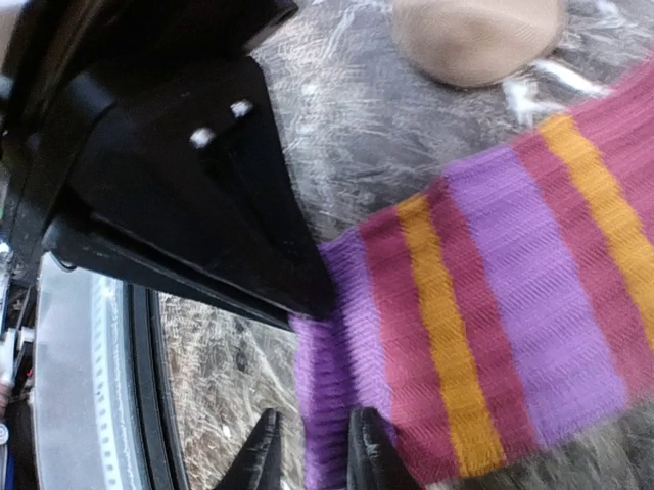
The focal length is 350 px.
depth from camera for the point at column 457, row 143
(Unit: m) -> 0.104 m
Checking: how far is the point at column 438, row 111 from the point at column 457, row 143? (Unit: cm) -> 1.6 cm
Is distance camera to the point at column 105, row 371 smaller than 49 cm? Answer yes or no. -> yes
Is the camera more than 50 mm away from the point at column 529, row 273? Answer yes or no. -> yes
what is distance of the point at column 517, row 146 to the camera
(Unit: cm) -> 8.6 cm
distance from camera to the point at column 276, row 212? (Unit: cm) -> 10.1 cm
